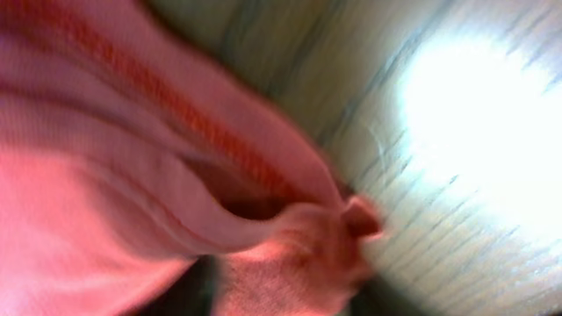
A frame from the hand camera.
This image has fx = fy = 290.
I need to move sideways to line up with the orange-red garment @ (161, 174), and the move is 31 millimeters to the left.
